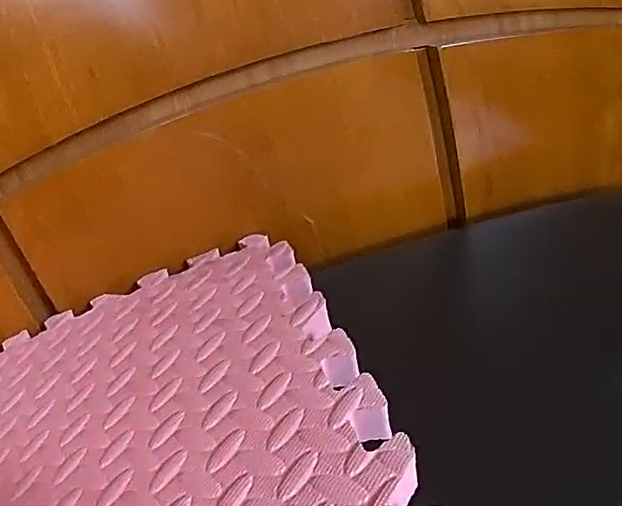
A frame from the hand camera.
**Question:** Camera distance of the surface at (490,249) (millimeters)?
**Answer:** 410 mm

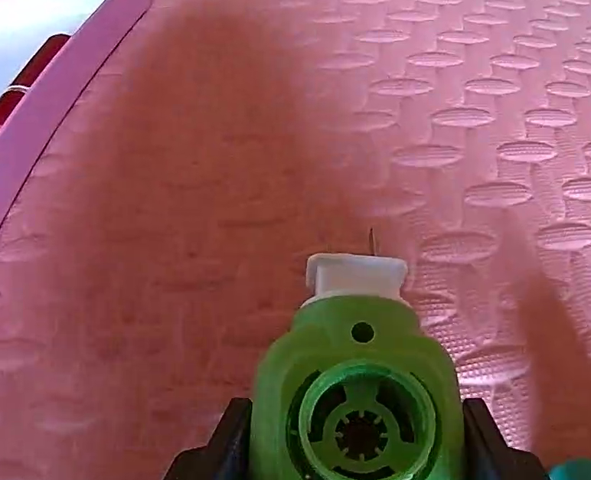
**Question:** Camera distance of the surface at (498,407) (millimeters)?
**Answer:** 125 mm

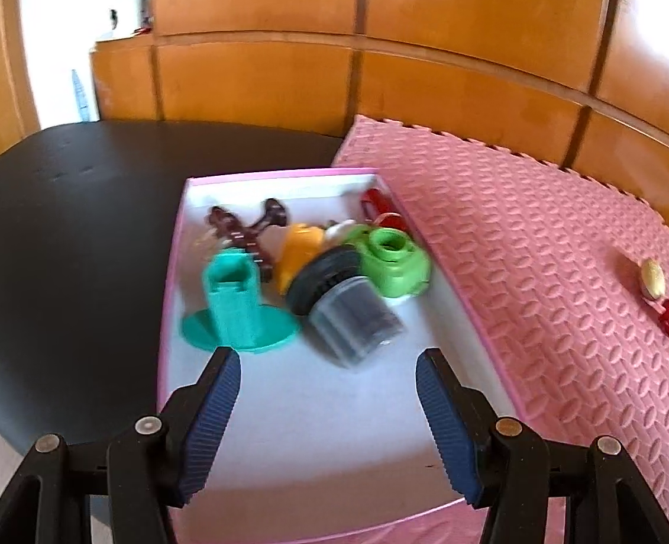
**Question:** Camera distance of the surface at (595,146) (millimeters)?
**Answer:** 473 mm

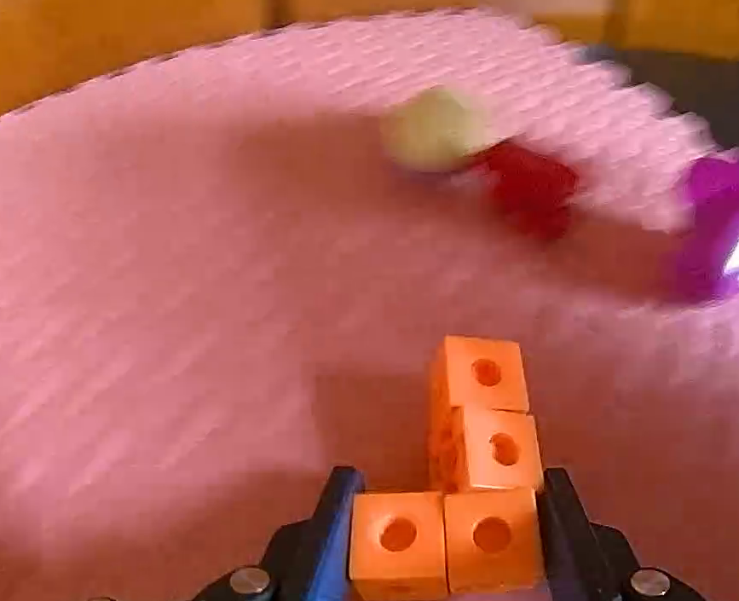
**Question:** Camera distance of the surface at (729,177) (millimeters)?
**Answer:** 150 mm

